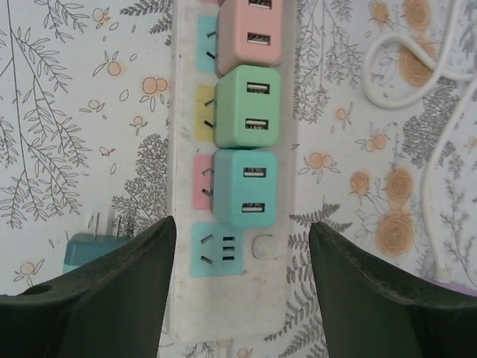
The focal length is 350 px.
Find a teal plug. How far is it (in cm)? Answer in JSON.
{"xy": [246, 189], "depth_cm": 17.8}
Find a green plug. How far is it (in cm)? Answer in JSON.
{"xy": [248, 107], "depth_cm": 17.4}
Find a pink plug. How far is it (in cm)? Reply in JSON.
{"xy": [249, 27], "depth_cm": 17.2}
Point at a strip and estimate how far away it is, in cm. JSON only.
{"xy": [226, 305], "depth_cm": 22.3}
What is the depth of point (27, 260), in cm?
21.5
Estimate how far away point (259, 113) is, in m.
0.18
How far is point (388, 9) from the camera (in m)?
0.28
